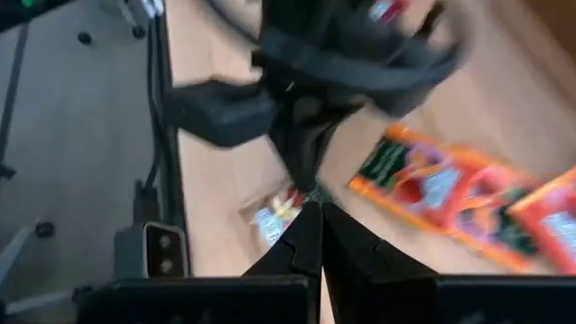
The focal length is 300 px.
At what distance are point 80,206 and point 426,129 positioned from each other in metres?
1.675

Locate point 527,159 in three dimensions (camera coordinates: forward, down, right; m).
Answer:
(0.210, -0.002, 0.174)

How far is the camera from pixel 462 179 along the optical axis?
0.668ft

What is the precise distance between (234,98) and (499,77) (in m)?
0.222

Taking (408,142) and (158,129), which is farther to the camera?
(158,129)

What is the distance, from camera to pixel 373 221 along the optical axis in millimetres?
221

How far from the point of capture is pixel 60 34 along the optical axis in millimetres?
2067

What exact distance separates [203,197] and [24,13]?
1.495ft

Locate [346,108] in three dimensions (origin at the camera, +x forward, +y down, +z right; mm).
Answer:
(206, -37, 41)

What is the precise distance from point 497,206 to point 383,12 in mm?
205

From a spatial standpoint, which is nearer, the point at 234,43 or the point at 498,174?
the point at 498,174

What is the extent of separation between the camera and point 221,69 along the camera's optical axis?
0.320 m

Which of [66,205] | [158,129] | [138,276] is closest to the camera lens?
[138,276]

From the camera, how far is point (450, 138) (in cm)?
23.0

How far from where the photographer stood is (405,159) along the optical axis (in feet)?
0.742

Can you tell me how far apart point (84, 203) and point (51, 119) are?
2.173 feet

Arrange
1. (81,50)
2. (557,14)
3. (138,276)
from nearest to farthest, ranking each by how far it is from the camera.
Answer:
(138,276), (557,14), (81,50)

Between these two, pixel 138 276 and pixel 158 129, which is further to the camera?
pixel 158 129

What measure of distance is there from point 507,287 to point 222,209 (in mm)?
239

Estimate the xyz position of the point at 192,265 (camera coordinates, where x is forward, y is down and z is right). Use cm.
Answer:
(24.6, 8.4, -7.8)

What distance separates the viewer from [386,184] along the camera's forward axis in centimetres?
22.4

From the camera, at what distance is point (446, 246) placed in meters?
0.202

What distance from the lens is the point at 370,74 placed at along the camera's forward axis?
0.151 m
